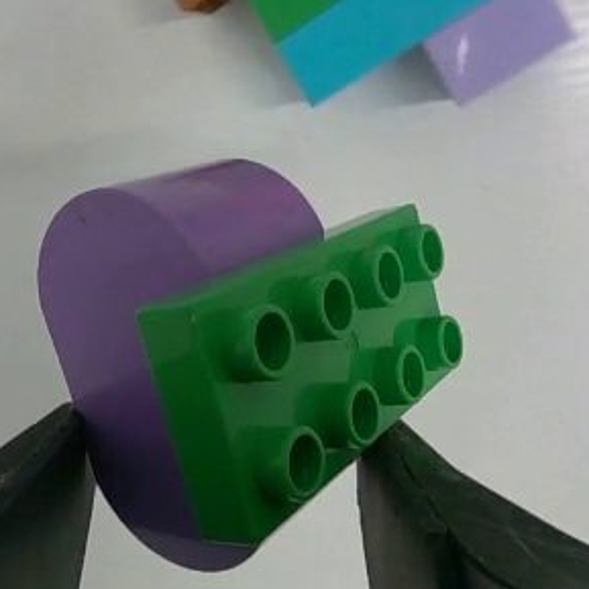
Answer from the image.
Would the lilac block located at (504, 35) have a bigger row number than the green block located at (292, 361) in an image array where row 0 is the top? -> No.
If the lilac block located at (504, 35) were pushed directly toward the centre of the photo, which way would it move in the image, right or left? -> Left.
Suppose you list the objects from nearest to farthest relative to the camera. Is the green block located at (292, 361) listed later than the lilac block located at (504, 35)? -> No.
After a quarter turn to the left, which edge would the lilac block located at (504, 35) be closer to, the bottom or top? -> Top.
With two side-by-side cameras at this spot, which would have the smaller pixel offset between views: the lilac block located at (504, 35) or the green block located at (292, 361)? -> The lilac block.
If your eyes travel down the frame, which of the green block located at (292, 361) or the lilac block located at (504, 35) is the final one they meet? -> The green block.
